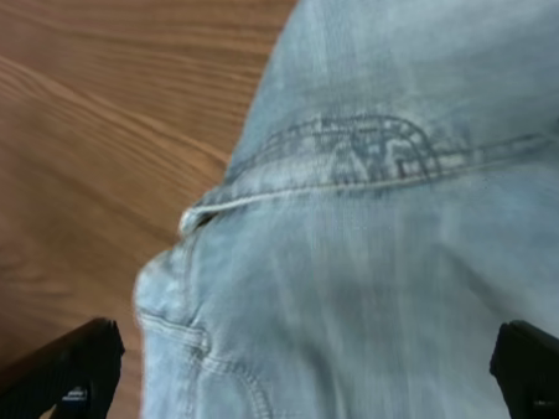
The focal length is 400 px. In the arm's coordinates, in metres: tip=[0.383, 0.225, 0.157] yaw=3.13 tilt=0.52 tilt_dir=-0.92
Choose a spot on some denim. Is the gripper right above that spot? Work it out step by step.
Denim: at (425, 212)
Where the gripper would land: (383, 258)
Error right in the picture ≈ 0.021 m
Error up in the picture ≈ 0.024 m
Picture right, in the arm's axes = (cos(yaw), sin(yaw)) = (cos(3.13), sin(3.13)) = (-1.000, 0.012)
Picture up, in the arm's axes = (-sin(yaw), cos(yaw)) = (-0.012, -1.000)
Move = error right × picture right + error up × picture up = 0.021 × (-1.000, 0.012) + 0.024 × (-0.012, -1.000) = (-0.021, -0.024) m
Target = tip + move = (0.383, 0.225) + (-0.021, -0.024) = (0.362, 0.201) m
Distance to move = √((-0.021)² + (-0.024)²) = 0.032 m
Lined up (within 0.02 m)? 0.032 ≥ 0.02, so no
